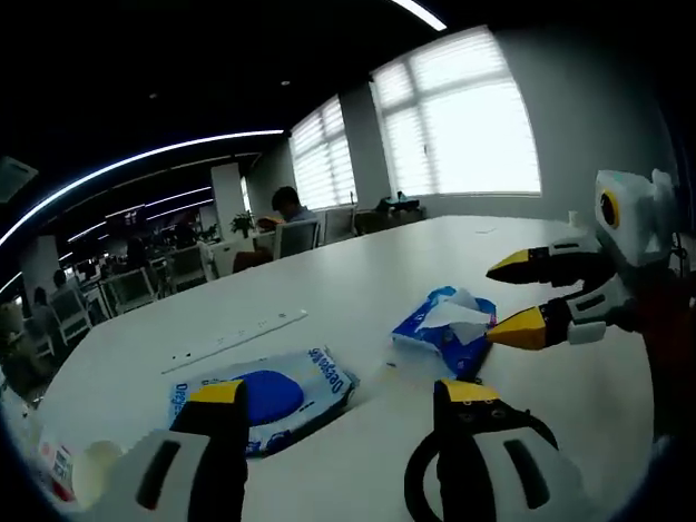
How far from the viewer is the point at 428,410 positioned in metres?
0.183

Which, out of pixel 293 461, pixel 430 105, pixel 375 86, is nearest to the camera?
pixel 293 461

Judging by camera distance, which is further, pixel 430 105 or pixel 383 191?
pixel 383 191

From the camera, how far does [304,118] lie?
410.7 cm

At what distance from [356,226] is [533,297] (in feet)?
9.051

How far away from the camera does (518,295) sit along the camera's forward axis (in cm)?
35.6

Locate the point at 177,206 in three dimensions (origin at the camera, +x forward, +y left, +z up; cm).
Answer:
(471.7, 429.2, 145.3)

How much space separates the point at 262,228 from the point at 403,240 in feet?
10.671

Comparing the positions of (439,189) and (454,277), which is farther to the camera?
(439,189)

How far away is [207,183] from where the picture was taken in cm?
514.5

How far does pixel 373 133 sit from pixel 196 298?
2.959 m

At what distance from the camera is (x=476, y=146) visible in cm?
179.6

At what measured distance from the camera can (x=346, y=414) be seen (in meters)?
0.195

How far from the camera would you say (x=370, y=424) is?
0.587ft

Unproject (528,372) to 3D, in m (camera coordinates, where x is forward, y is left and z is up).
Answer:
(0.184, -0.204, -0.121)

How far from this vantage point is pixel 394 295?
0.462 metres

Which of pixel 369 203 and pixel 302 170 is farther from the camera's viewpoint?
pixel 302 170

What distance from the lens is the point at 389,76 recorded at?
2.315 metres

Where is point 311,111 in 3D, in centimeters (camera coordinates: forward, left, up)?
(389.0, 70.5, 291.5)

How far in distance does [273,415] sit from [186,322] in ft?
1.443

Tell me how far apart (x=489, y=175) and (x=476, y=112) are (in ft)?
2.061

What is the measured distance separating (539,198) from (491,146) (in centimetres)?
64.0

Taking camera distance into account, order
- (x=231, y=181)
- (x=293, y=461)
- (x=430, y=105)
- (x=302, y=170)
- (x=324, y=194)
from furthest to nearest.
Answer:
(x=231, y=181) → (x=302, y=170) → (x=324, y=194) → (x=430, y=105) → (x=293, y=461)
